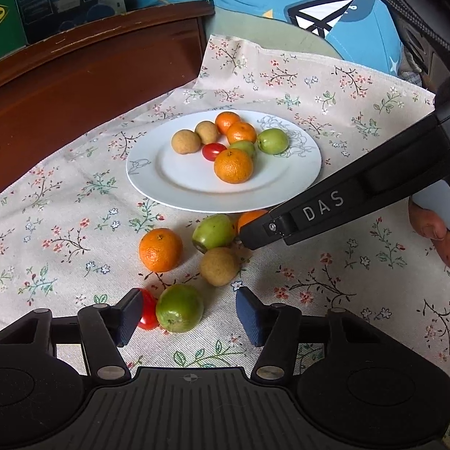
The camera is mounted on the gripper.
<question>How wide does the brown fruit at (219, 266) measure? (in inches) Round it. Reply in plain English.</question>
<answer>The true width of the brown fruit at (219, 266) is 1in.</answer>
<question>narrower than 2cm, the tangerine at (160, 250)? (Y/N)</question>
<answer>N</answer>
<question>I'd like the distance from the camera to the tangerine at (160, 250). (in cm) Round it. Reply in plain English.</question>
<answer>The z-distance from the camera to the tangerine at (160, 250) is 19cm.</answer>
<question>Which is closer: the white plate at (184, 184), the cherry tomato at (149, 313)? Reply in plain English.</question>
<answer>In the comparison between the white plate at (184, 184) and the cherry tomato at (149, 313), the closer to the camera is the cherry tomato.</answer>
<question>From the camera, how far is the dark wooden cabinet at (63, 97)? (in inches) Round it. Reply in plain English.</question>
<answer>Looking through the camera, the dark wooden cabinet at (63, 97) is about 12in away.</answer>
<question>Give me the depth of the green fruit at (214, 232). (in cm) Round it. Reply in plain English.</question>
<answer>In camera coordinates, the green fruit at (214, 232) has a depth of 19cm.</answer>
